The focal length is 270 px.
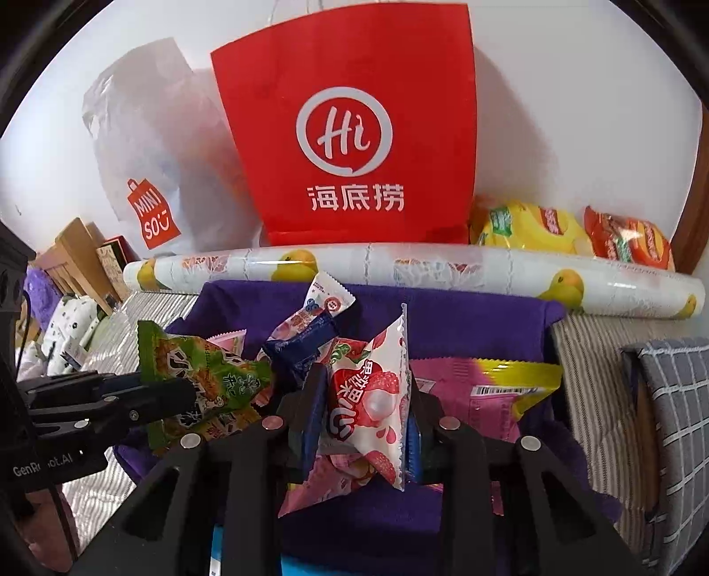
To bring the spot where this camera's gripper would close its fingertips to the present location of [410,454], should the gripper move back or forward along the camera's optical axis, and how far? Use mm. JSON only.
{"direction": "back", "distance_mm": 56}

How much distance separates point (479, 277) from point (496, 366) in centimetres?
10.4

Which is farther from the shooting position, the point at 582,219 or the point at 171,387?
the point at 582,219

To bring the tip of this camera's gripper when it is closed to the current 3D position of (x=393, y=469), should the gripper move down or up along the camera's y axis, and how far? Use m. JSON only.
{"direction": "down", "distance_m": 0.021}

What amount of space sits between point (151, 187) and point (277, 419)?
1.038 ft

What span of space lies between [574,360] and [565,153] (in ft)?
0.851

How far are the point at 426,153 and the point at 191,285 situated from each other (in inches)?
11.39

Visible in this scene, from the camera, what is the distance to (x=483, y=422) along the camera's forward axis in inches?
4.31

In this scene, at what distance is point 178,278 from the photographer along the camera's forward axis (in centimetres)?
28.0

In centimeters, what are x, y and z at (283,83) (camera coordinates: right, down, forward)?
(-6.4, -18.3, 16.8)

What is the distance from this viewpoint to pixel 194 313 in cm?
23.5

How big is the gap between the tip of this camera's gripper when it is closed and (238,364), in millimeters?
82

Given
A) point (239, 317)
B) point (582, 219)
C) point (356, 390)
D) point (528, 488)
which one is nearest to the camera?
point (528, 488)

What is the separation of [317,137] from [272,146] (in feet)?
0.152

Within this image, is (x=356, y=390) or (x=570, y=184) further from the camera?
(x=570, y=184)

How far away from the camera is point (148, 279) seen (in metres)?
0.296

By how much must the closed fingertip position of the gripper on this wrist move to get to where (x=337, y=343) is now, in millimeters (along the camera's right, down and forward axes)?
(-12, -16, 3)

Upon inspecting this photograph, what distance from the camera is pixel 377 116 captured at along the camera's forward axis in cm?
18.1

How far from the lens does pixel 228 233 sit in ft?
0.978

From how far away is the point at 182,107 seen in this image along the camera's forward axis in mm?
193

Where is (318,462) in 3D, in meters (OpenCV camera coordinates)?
(-0.020, 0.076, 0.113)

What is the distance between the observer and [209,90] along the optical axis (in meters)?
0.214

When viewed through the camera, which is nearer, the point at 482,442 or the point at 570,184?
the point at 482,442

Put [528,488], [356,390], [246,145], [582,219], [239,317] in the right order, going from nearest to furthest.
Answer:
1. [528,488]
2. [356,390]
3. [246,145]
4. [239,317]
5. [582,219]

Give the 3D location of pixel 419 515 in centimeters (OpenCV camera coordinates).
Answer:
(3.7, 13.1, 12.8)

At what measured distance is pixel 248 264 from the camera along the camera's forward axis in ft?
0.832

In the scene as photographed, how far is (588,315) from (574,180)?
19.0cm
